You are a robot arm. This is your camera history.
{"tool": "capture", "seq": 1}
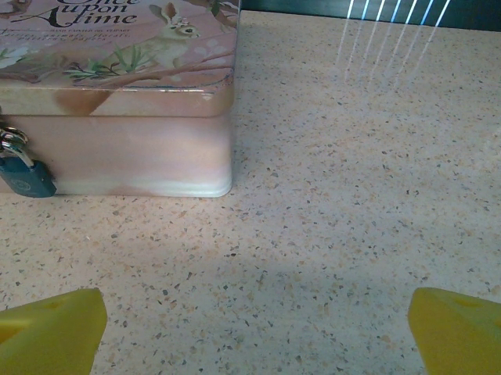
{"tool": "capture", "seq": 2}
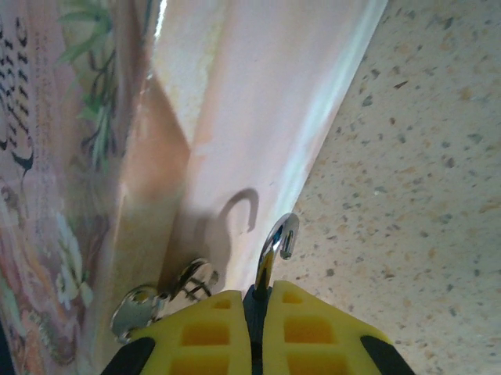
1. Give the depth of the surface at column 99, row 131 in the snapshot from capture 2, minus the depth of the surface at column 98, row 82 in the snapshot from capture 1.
-7.5 cm
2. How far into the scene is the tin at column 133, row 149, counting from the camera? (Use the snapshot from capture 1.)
17.2 cm
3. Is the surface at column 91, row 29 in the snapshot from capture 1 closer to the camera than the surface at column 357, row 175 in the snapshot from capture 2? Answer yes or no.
no
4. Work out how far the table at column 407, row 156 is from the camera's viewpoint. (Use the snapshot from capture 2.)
10.5 cm
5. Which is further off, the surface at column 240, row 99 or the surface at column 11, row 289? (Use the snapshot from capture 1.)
the surface at column 240, row 99
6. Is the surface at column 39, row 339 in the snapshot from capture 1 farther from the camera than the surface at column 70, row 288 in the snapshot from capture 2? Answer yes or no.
no
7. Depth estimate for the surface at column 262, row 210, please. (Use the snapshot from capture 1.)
20.4 cm
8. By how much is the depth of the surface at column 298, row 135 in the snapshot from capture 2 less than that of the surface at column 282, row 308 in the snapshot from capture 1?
5.7 cm
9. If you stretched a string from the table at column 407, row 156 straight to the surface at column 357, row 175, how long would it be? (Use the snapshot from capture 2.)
1.9 cm
